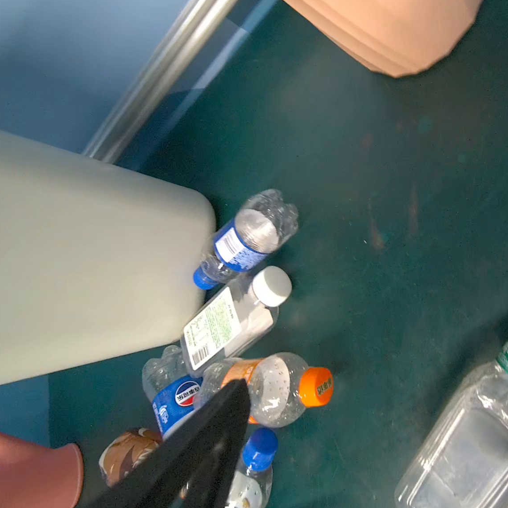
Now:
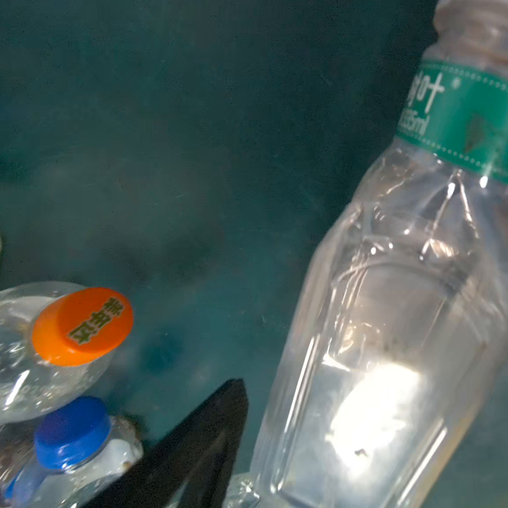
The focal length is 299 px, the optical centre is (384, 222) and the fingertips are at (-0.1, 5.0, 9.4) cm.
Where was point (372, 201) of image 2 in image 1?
[482, 383]
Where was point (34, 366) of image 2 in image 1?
[293, 396]
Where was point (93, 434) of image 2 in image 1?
[268, 457]
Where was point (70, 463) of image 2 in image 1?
[252, 467]
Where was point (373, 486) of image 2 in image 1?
out of view
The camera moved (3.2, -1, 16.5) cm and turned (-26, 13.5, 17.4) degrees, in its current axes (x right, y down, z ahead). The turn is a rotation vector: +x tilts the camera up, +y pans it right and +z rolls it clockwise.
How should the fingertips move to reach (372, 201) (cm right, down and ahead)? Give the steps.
In image 1: (482, 383)
Lens distortion: small
Without the rotation = (482, 383) rotated by (26, -13.5, -17.4) degrees = (420, 211)
Disparity in x = 420 - 372 = 48 px
Pixels from centre = 420 - 384 = 36 px
Depth = (focal length * move right - pixels from centre * move ahead) / disparity = (299 * 3.2 - 36 * 16.5) / 48 = (956.8 - 594) / 48 = 362.8 / 48 = 7.6 cm
Right of the camera = (x - centre x) * depth / focal length = (372 - 384) * 7.6 / 299 = -0.3 cm
Down from the camera = (y - centre y) * depth / focal length = (201 - 222) * 7.6 / 299 = -0.5 cm
Offset = (right, down, depth) - fingertips = (-0.3, -0.5, 7.6) - (-0.1, 5.0, 9.4) = (-0.2, -5.5, -1.8) cm
If I closed now, would that point be between the fingertips? no
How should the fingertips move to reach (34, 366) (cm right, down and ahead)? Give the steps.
In image 1: (293, 396)
Lens distortion: small
Without the rotation = (293, 396) rotated by (26, -13.5, -17.4) degrees = (265, 279)
Disparity in x = 265 - 34 = 231 px
Pixels from centre = 265 - 384 = -119 px
Depth = (focal length * move right - pixels from centre * move ahead) / disparity = (299 * 3.2 - (-119) * 16.5) / 231 = (956.8 - (-1963.5)) / 231 = 2920.3 / 231 = 12.6 cm
Right of the camera ~ -14.8 cm
Down from the camera ~ 5.7 cm
Offset = (right, down, depth) - fingertips = (-14.8, 5.7, 12.6) - (-0.1, 5.0, 9.4) = (-14.7, 0.7, 3.2) cm
If I closed now, would that point be between the fingertips? no
